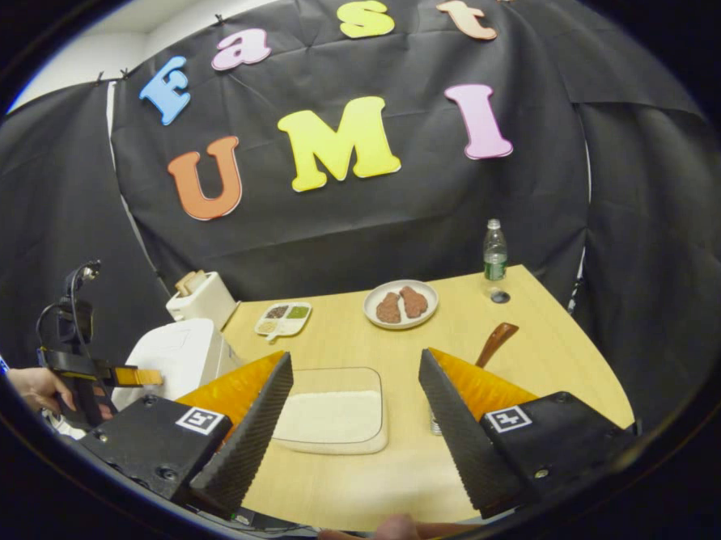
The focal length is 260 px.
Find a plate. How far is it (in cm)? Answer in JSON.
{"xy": [392, 286], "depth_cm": 75.5}
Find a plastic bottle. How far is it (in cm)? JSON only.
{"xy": [497, 254], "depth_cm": 56.2}
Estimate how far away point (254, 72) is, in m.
0.664
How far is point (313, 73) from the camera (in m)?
0.677
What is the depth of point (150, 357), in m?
0.380
